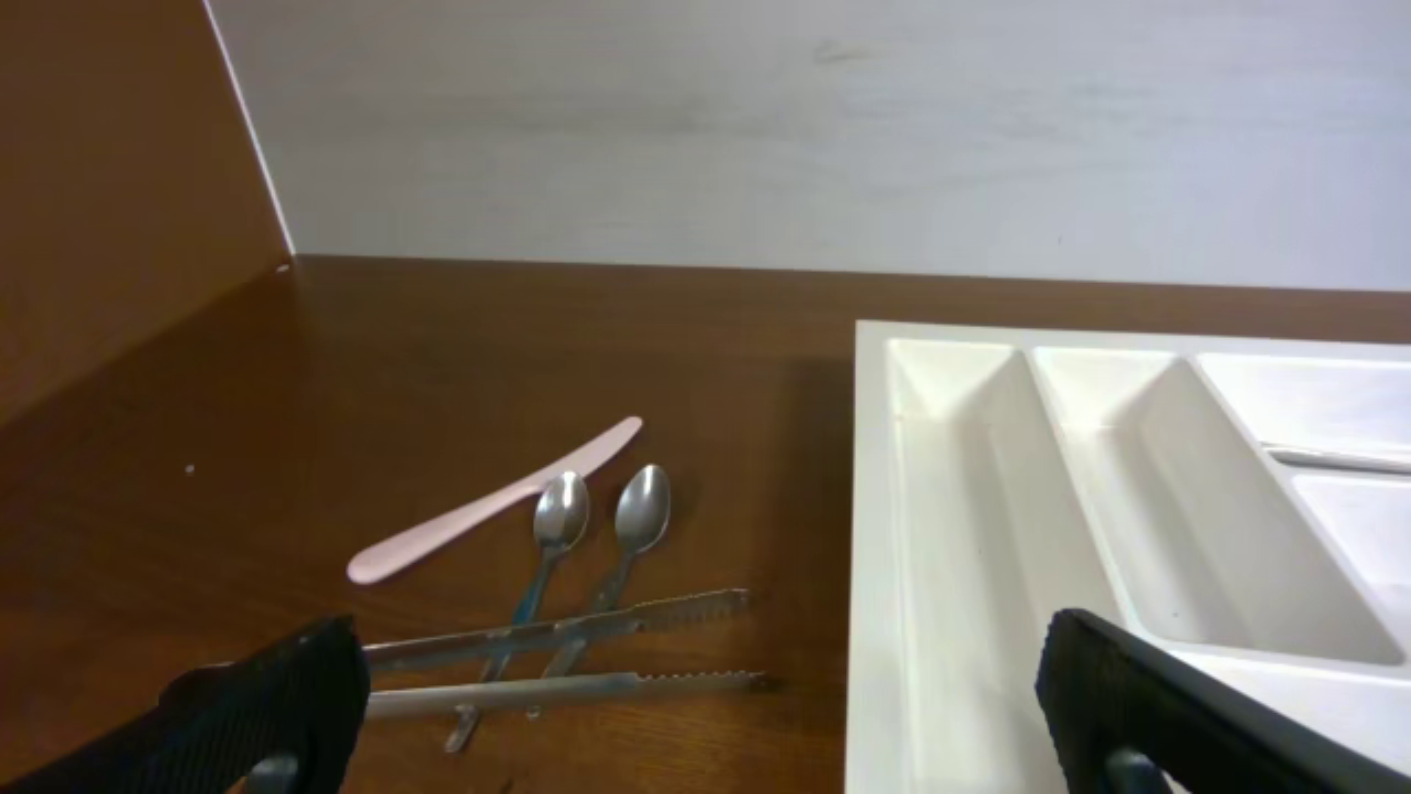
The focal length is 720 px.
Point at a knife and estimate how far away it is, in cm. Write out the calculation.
Pixel: (384, 559)
Edge pixels: (349, 576), (635, 433)
Size in the image = sqrt((635 - 349)^2 + (576 - 433)^2) = 320 px
Physical size: about 16.6 cm
Depth = focal length * physical size / size in the image = 720 * 16.6 / 320 = 37.4 cm
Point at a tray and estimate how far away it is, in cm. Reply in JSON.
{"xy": [1070, 484], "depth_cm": 30.4}
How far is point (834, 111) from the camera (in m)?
0.54
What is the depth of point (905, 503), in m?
0.37
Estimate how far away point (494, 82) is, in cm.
57.7
